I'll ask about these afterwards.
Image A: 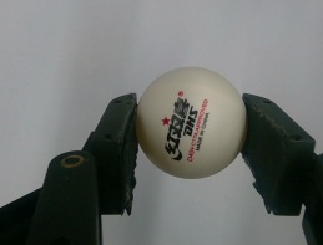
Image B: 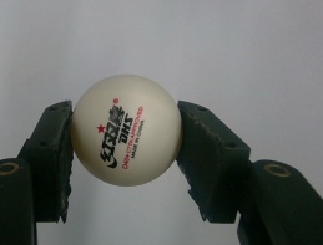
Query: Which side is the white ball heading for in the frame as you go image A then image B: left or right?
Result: left
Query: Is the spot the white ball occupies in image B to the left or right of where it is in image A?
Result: left
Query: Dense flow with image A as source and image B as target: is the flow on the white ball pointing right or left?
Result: left
